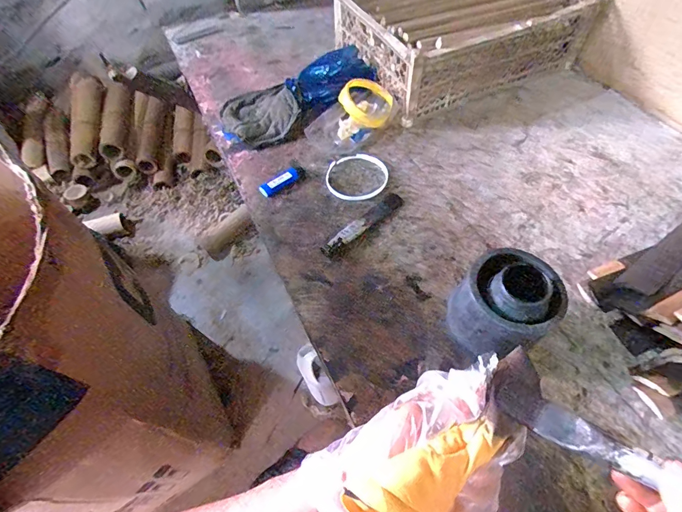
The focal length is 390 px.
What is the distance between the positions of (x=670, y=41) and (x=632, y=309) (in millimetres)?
510

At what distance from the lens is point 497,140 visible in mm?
691

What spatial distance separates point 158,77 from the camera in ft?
4.622

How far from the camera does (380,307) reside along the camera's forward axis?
515 mm

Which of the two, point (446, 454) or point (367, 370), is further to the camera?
point (367, 370)

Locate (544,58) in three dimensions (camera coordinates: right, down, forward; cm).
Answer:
(40.0, -38.9, 75.9)

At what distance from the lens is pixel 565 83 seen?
2.503ft

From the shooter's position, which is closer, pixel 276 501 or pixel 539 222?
pixel 276 501

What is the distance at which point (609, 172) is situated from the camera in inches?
25.19

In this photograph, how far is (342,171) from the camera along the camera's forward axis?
0.660m

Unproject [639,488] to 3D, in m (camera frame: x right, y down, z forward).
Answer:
(0.190, 0.148, 0.245)

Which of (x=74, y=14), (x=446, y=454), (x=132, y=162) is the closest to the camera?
(x=446, y=454)

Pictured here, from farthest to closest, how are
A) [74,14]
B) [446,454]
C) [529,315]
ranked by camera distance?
[74,14], [529,315], [446,454]

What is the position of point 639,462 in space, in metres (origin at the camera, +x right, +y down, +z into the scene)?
(0.182, 0.126, 0.235)

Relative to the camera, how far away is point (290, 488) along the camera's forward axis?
1.000 feet

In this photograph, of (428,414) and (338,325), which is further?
(338,325)

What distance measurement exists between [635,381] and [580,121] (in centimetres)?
47.6

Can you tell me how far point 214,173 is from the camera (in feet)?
4.340

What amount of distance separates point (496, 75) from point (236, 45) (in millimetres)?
594

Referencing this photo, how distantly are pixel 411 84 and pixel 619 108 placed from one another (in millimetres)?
399

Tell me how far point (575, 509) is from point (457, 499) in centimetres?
20.9

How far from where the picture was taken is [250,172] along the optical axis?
660 millimetres

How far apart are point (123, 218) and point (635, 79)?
4.504 feet
